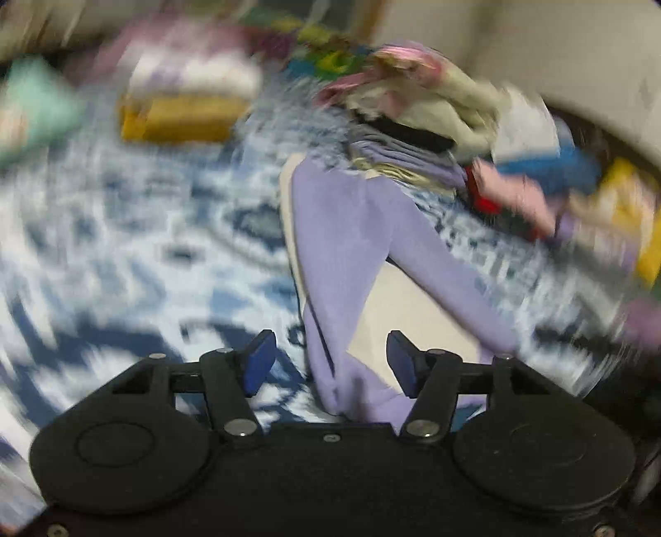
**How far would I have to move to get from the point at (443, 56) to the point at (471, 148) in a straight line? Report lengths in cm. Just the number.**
36.4

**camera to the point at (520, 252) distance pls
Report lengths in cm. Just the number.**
56.6

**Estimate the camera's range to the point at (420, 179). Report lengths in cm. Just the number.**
63.3

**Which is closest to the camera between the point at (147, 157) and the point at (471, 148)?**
point at (147, 157)

